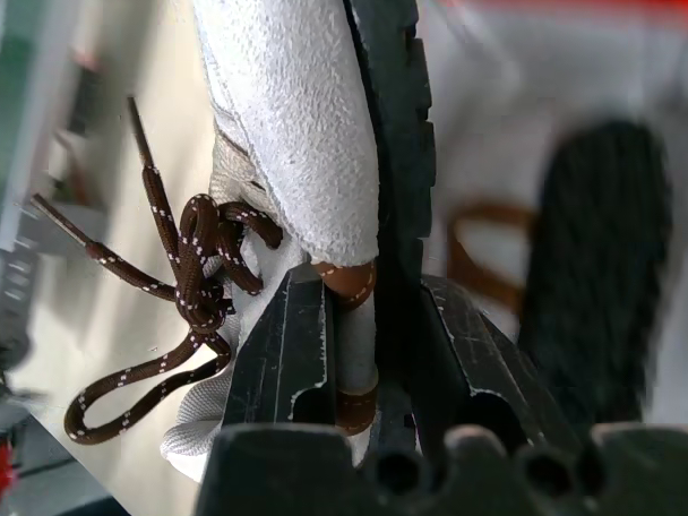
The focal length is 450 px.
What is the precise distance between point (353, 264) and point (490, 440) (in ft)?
0.100

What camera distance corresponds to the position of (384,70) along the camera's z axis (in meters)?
0.067

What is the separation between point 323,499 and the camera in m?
0.049

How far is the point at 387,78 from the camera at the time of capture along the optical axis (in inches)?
2.67

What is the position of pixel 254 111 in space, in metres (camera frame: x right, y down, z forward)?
(-0.013, -0.021, 0.064)

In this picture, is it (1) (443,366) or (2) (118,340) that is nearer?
(1) (443,366)

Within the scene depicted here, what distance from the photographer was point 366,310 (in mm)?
76

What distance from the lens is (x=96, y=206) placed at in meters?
0.354

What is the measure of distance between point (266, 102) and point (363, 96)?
14 mm

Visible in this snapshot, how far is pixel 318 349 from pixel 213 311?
8.0 cm

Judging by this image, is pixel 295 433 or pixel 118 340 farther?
pixel 118 340

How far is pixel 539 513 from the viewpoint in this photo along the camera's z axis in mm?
49

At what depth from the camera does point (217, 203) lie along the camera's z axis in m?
0.130

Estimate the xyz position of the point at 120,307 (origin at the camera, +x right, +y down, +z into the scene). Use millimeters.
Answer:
(-174, 38, 342)

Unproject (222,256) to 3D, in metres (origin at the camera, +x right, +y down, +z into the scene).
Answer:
(-0.036, -0.001, 0.131)

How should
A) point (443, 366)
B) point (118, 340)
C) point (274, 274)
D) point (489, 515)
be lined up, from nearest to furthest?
point (489, 515) < point (443, 366) < point (274, 274) < point (118, 340)

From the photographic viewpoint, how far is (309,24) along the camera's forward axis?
61 millimetres

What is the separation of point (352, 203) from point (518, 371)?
3.5 cm

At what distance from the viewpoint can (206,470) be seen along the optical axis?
0.172 ft

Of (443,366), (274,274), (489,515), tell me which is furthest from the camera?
(274,274)

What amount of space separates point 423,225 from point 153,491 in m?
0.318

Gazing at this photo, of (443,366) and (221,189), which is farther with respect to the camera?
(221,189)
